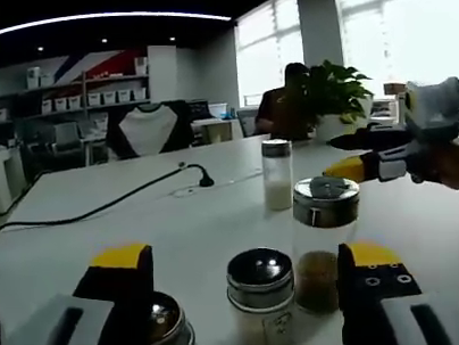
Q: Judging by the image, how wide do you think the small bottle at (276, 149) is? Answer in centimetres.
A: 4.8 cm or so.
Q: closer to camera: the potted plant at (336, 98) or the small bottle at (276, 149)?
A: The small bottle is nearer the lens.
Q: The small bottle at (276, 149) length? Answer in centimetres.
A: It comes to about 12.7 cm.
